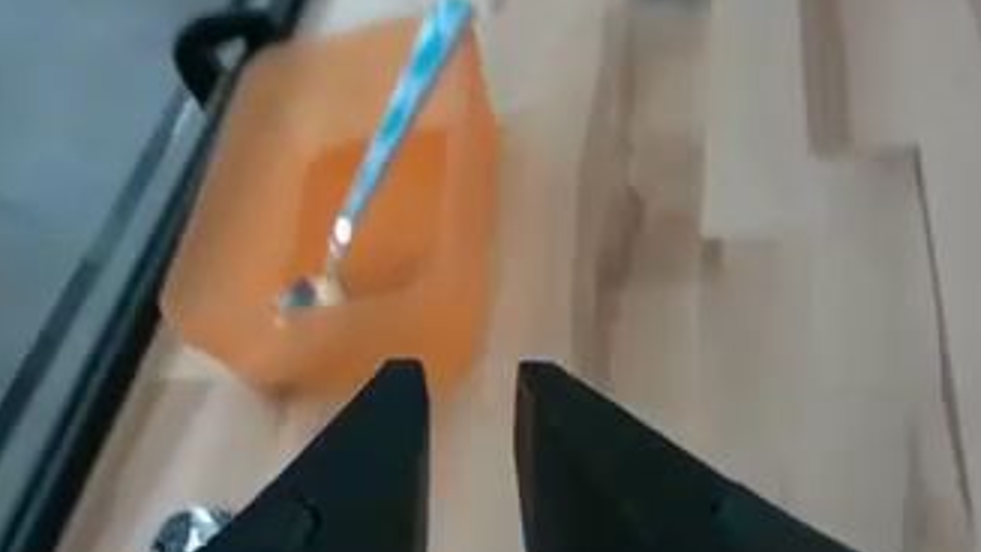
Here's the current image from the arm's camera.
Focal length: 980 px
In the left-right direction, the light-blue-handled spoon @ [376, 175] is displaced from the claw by 1.5 centimeters left.
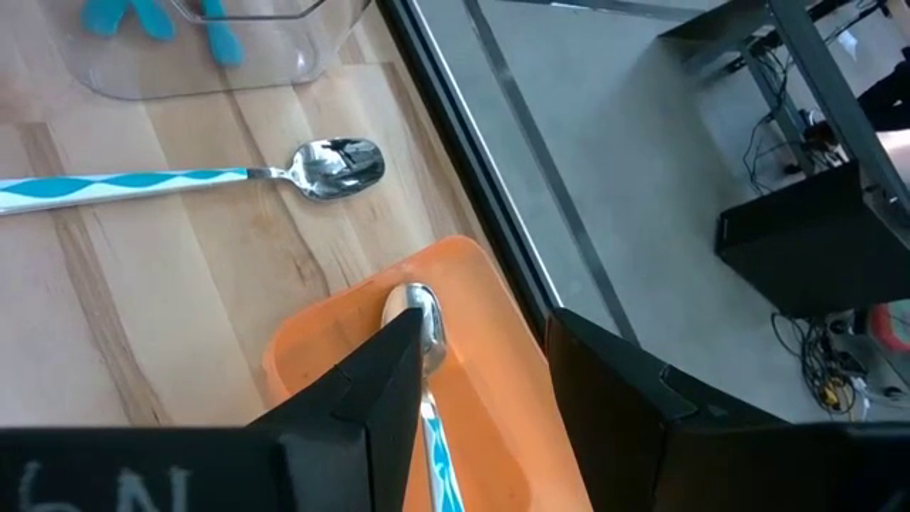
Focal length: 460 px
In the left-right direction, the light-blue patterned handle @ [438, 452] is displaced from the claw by 1.8 centimeters left.
